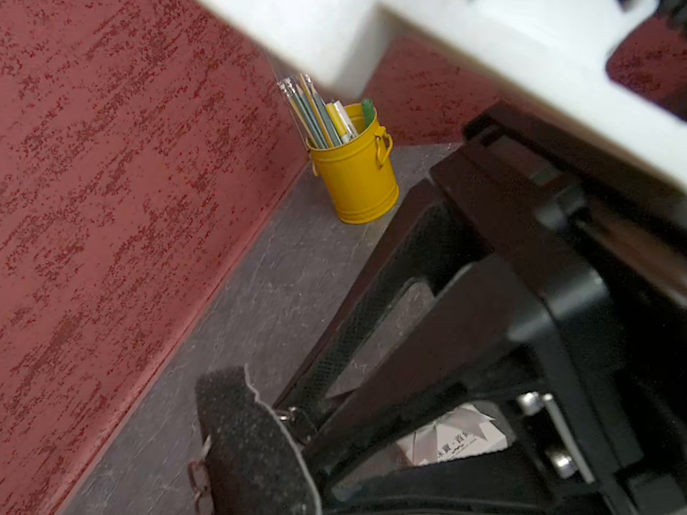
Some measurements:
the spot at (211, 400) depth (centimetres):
11.2
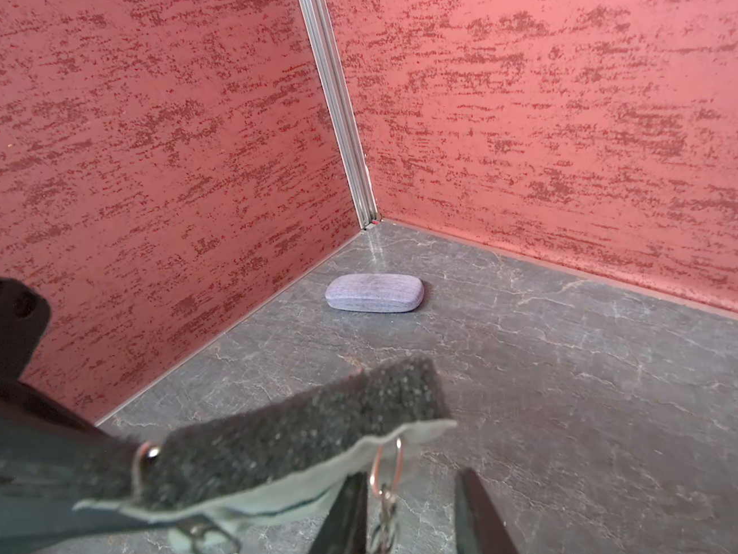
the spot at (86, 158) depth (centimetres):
55.2
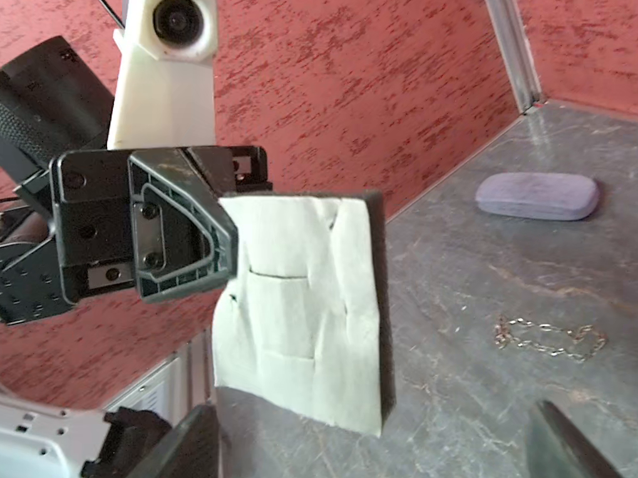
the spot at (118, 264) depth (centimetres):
21.4
